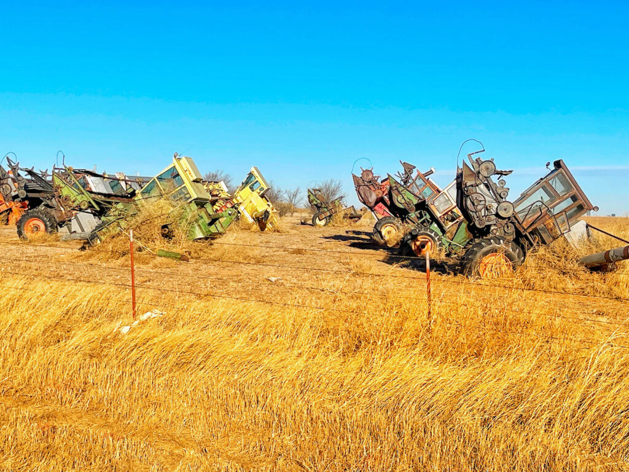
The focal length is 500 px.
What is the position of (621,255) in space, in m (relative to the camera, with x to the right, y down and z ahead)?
(5.12, 0.33, 8.27)

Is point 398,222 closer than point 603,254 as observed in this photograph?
No

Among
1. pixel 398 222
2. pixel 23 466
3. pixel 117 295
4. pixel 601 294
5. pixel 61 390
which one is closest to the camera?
pixel 23 466

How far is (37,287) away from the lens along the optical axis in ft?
21.1

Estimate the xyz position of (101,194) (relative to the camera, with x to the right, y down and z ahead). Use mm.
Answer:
(-6349, -1233, 14750)

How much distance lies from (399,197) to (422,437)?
13.4 m

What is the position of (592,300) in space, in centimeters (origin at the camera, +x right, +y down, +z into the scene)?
(469, 109, 836)

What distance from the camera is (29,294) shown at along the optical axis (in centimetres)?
611

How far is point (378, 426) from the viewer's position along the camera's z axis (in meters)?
3.67

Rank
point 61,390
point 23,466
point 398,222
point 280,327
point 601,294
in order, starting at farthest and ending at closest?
point 398,222 → point 601,294 → point 280,327 → point 61,390 → point 23,466

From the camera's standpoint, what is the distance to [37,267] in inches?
409

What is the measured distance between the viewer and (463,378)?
4.16 metres

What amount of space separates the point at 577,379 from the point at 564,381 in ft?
0.34

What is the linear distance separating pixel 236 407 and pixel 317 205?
1097 inches

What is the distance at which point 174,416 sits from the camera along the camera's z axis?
12.7 ft

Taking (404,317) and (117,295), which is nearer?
(404,317)

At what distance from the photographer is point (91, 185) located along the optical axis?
1515 cm

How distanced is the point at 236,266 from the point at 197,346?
23.5 feet

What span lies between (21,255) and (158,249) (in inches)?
132

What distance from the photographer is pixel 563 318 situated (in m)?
5.23

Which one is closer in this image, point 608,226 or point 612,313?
point 612,313

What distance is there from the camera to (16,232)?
18.1 metres

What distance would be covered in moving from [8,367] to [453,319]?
4275 millimetres
